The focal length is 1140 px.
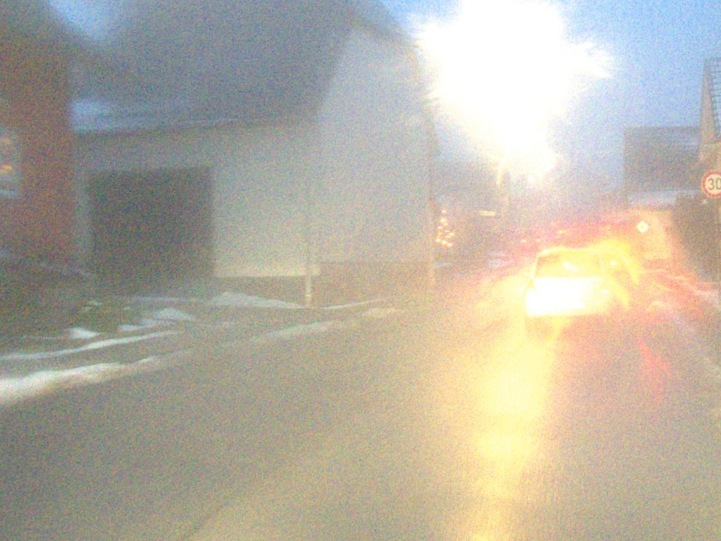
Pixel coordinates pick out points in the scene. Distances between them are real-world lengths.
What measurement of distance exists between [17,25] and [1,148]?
8.83 ft

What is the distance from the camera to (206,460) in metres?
8.15

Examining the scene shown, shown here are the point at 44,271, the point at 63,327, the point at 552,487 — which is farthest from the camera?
the point at 63,327

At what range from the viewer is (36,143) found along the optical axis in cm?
2218

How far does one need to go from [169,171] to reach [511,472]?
23.3 metres

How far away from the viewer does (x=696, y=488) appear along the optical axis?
713 centimetres

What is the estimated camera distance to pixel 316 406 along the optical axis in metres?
10.8

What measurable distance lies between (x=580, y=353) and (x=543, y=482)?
39.1 feet

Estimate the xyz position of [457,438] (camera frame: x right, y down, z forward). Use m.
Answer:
(0.77, 1.26, 8.98)

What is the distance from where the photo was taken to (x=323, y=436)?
9.15 meters

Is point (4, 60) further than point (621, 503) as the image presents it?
Yes

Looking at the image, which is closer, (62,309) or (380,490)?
(380,490)

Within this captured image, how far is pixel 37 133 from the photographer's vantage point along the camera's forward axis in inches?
876

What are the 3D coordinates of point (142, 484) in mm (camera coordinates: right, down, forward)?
(-1355, 1279, 7360)

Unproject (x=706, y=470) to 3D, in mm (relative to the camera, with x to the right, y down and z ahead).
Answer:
(2323, 1285, 7516)

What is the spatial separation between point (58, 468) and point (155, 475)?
850mm

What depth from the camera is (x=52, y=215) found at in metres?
22.7

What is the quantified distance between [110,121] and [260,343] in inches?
516

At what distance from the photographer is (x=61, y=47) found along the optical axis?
2130 cm

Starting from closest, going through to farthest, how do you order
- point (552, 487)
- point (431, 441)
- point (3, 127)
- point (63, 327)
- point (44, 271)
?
point (552, 487) → point (431, 441) → point (44, 271) → point (63, 327) → point (3, 127)

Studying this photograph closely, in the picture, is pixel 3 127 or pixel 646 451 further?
pixel 3 127

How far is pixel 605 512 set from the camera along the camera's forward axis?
6.49m

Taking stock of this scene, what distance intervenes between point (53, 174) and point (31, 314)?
657 cm
